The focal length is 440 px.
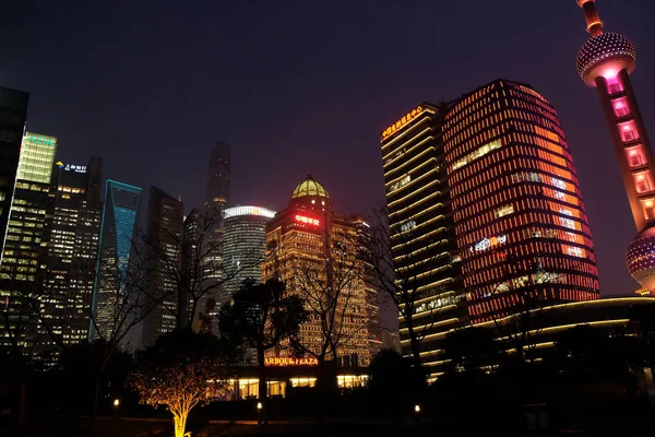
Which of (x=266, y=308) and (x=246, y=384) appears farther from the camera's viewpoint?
(x=246, y=384)

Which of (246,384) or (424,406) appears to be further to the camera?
(246,384)

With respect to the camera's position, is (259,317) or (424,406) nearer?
(424,406)

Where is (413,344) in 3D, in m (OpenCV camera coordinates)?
(6.13, 9.02, 31.45)

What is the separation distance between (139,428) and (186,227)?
49.8 ft

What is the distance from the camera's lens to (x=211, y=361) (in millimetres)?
27172

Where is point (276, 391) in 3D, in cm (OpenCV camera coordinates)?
(-803, 2736, 6950)

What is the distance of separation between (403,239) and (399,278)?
3262 mm

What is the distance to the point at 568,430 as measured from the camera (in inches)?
784

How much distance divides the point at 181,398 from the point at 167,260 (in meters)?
8.53

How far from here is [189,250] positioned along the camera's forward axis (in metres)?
34.5

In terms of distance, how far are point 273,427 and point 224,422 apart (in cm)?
583

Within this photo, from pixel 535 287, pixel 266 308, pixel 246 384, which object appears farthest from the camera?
pixel 246 384

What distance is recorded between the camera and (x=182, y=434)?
25344 millimetres

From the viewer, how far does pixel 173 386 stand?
2539 cm

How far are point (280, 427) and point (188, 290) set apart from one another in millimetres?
11371

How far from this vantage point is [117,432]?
31.6 m

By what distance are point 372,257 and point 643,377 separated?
24470 mm

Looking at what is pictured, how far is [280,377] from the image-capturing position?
69.2 m

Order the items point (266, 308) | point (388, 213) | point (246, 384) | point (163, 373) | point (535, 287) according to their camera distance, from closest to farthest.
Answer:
point (163, 373) → point (388, 213) → point (535, 287) → point (266, 308) → point (246, 384)

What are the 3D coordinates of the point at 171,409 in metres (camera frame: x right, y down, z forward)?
(-9.09, 11.13, 25.67)

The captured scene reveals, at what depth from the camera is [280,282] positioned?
5978 cm

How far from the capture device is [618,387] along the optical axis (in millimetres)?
42531
